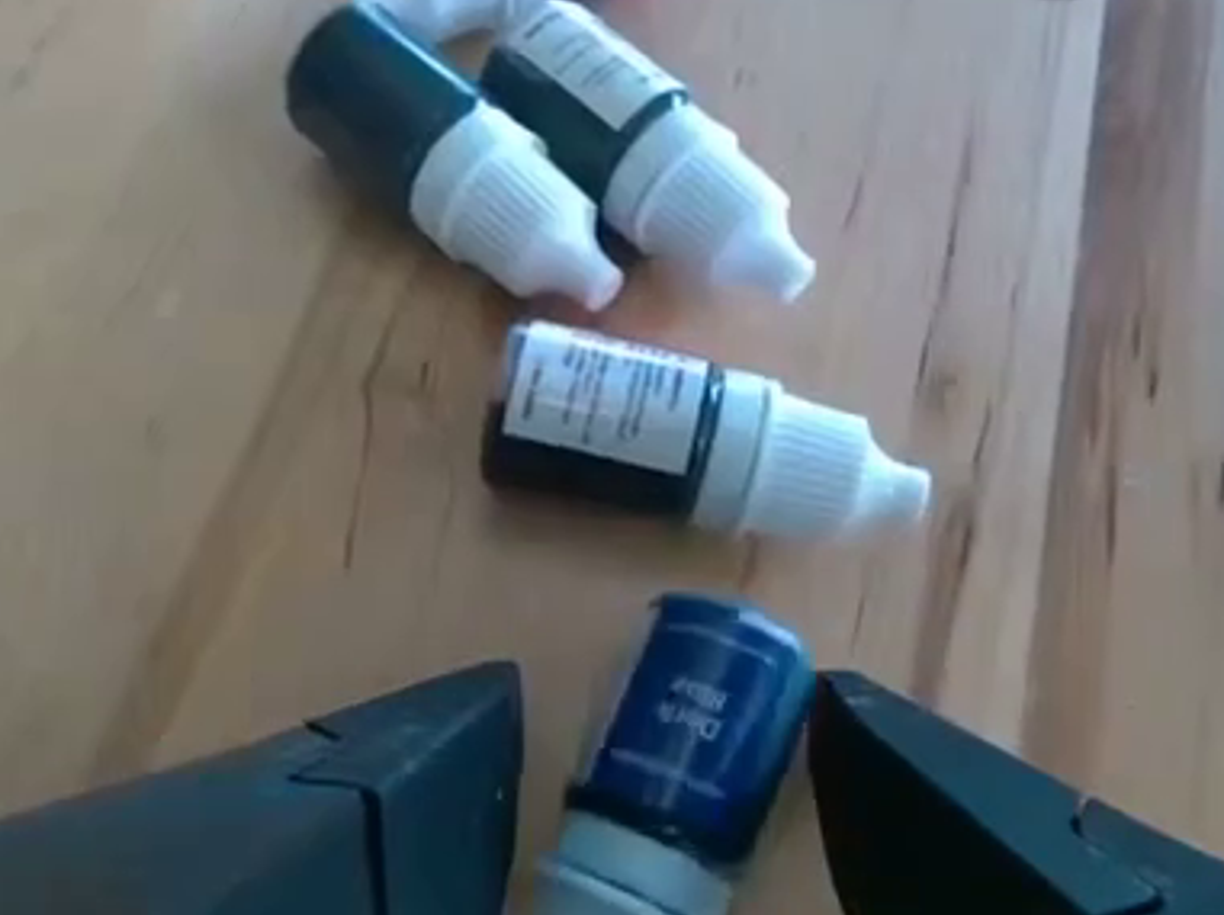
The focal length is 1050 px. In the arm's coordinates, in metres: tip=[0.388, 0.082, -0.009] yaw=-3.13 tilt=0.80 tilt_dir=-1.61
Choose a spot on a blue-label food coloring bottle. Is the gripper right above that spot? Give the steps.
Blue-label food coloring bottle: at (695, 723)
Going straight down, the gripper lands at: (677, 704)
Error right in the picture ≈ -0.001 m
Error up in the picture ≈ -0.005 m
Picture right, in the arm's axes = (cos(yaw), sin(yaw)) = (cos(-3.13), sin(-3.13)) = (-1.000, -0.012)
Picture up, in the arm's axes = (-sin(yaw), cos(yaw)) = (0.012, -1.000)
Move = error right × picture right + error up × picture up = -0.001 × (-1.000, -0.012) + (-0.005) × (0.012, -1.000) = (0.001, 0.005) m
Target = tip + move = (0.388, 0.082) + (0.001, 0.005) = (0.389, 0.087) m
Length of the move = √(0.001² + 0.005²) = 0.005 m
Lined up (within 0.02 m)? 0.005 < 0.02, so yes
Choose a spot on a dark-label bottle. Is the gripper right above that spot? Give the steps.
Dark-label bottle: at (656, 425)
Going straight down, the gripper lands at: (677, 704)
Error right in the picture ≈ -0.004 m
Error up in the picture ≈ 0.025 m
Picture right, in the arm's axes = (cos(yaw), sin(yaw)) = (cos(-3.13), sin(-3.13)) = (-1.000, -0.012)
Picture up, in the arm's axes = (-sin(yaw), cos(yaw)) = (0.012, -1.000)
Move = error right × picture right + error up × picture up = -0.004 × (-1.000, -0.012) + 0.025 × (0.012, -1.000) = (0.004, -0.025) m
Target = tip + move = (0.388, 0.082) + (0.004, -0.025) = (0.392, 0.057) m
Length of the move = √(0.004² + (-0.025)²) = 0.025 m
Lined up (within 0.02 m)? 0.025 ≥ 0.02, so no
